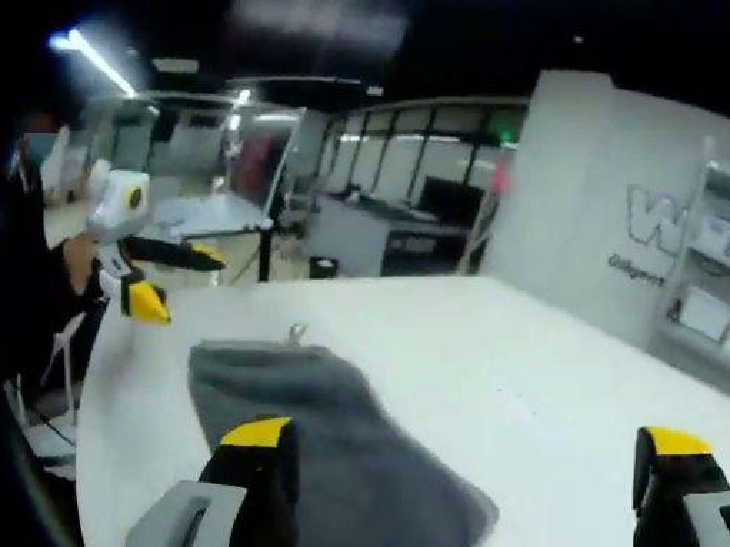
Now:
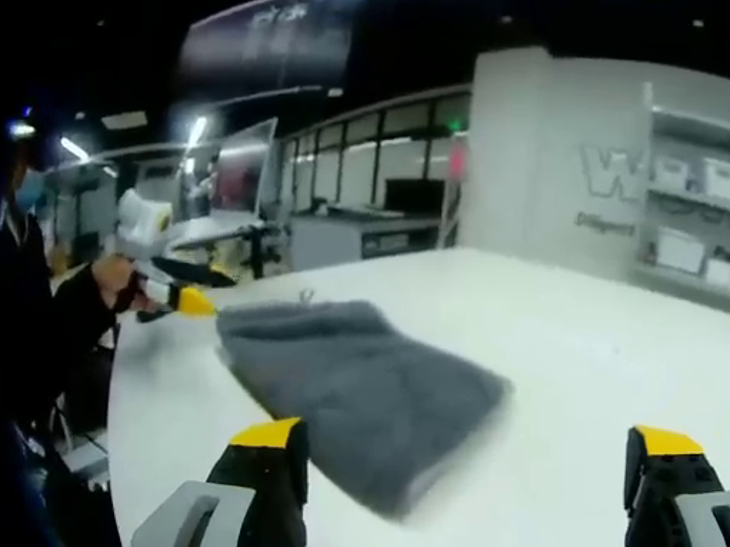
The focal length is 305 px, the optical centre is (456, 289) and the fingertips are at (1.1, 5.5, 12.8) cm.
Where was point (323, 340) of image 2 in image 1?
[300, 411]
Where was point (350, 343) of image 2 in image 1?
[329, 423]
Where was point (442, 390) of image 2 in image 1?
[418, 520]
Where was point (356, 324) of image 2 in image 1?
[339, 399]
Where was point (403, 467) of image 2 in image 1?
out of view
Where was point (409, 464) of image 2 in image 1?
out of view
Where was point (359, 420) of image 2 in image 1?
[322, 541]
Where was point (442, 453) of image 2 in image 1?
out of view
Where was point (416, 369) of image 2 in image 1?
[395, 485]
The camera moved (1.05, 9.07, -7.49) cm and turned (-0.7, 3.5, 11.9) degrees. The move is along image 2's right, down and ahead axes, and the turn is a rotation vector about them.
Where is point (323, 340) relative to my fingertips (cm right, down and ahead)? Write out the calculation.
In image 1: (300, 411)
Lens distortion: too large to triangulate
Depth ≈ 31.7 cm
Right of the camera ≈ -15.0 cm
Down from the camera ≈ 5.7 cm
Offset = (right, down, depth) − fingertips = (-15.0, 5.7, 31.7) − (1.1, 5.5, 12.8) = (-16.1, 0.2, 18.9) cm
If I closed now, would that point be between the fingertips? no
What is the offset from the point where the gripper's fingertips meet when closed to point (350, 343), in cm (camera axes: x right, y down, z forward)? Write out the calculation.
In image 1: (329, 423)
Lens distortion: too large to triangulate
Depth ≈ 32.3 cm
Right of the camera ≈ -11.8 cm
Down from the camera ≈ 6.0 cm
Offset = (right, down, depth) − fingertips = (-11.8, 6.0, 32.3) − (1.1, 5.5, 12.8) = (-12.9, 0.5, 19.5) cm
If I closed now, would that point be between the fingertips? no
